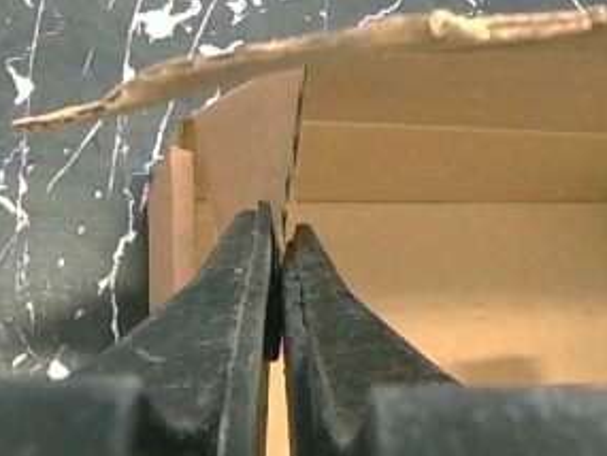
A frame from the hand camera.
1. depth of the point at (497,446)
1.3 in
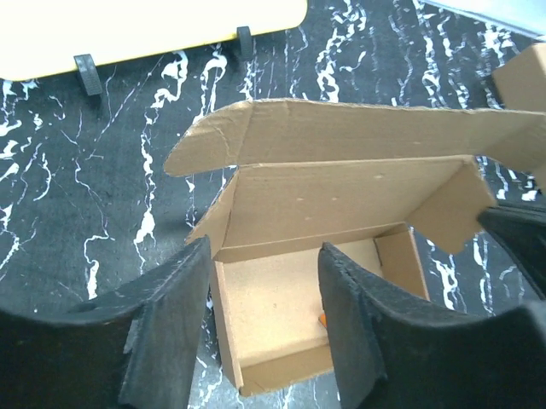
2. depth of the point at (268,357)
11.1 in
